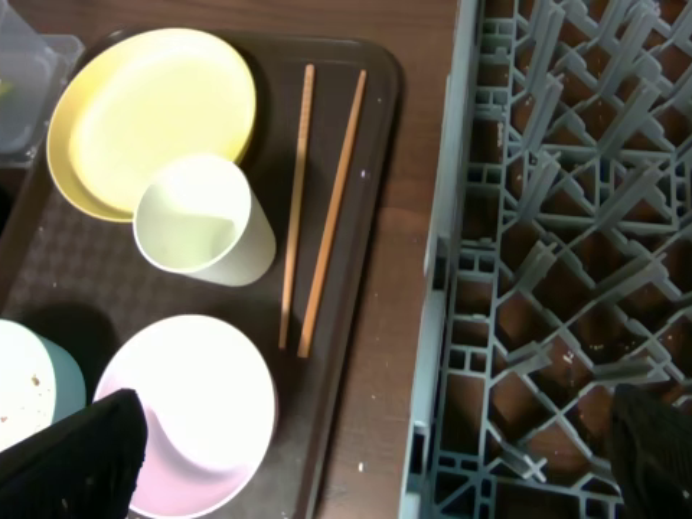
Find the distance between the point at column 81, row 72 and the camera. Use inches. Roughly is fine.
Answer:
16 in or so.
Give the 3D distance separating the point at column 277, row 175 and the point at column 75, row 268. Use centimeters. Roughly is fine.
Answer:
They're about 18 cm apart.
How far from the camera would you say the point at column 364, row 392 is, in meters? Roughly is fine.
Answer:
It's about 0.32 m away.
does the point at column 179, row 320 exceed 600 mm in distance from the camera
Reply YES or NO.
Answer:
NO
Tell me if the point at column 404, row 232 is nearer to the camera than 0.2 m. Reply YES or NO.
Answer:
NO
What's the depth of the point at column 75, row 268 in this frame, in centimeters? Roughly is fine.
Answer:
Close to 39 cm.
